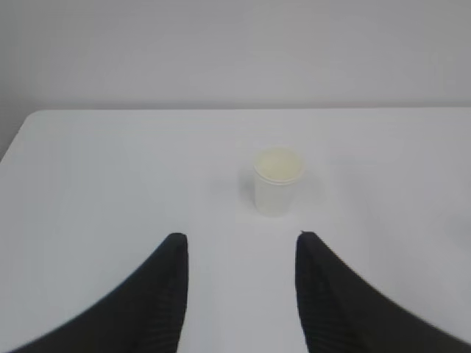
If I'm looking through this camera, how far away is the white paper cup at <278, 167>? approximately 532 mm
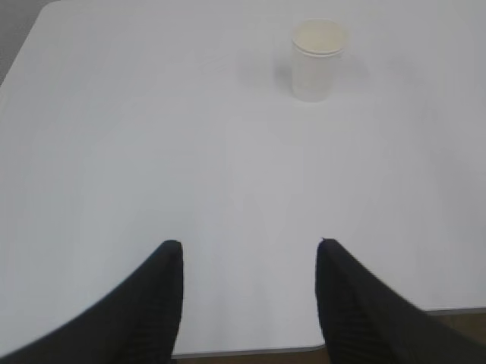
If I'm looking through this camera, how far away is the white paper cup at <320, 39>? approximately 470 mm
